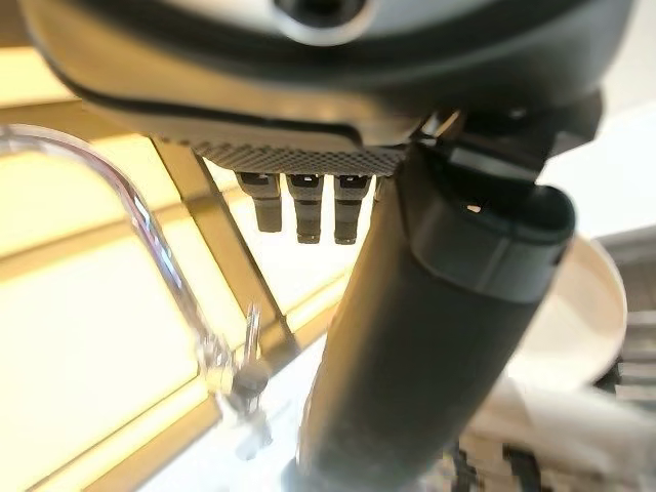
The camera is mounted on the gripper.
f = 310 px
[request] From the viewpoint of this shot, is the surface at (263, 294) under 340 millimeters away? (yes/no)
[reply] no
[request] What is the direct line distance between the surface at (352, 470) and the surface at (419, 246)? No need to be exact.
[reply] 70 millimeters
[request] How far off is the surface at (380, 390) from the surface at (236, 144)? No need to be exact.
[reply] 63 millimeters
